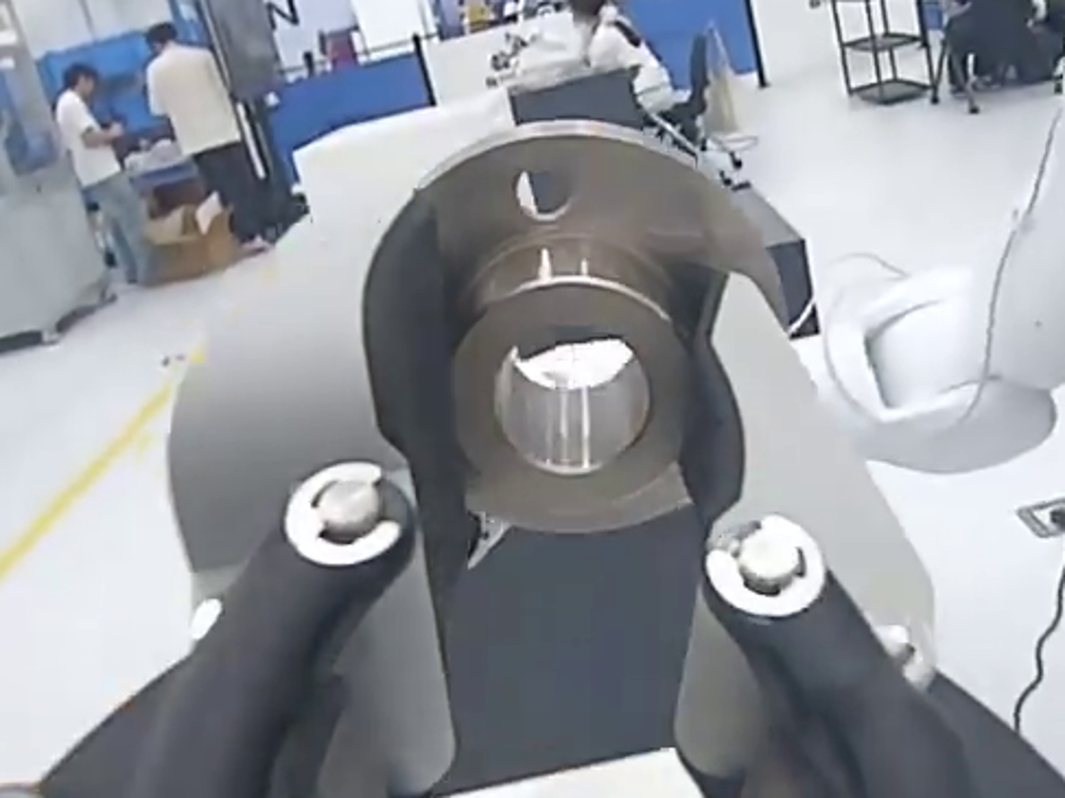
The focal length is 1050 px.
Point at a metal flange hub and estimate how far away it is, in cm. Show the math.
Location: (558, 388)
Endpoints: (545, 127), (656, 516)
Size in the image = √((656 - 545)² + (516 - 127)²) = 405 px
Actual size ≈ 5.2 cm
Distance = focal length × actual size / size in the image = 1050 × 5.2 / 405 = 13.5 cm
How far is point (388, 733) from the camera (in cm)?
9.4
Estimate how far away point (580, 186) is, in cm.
12.7
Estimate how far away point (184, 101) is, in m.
6.19
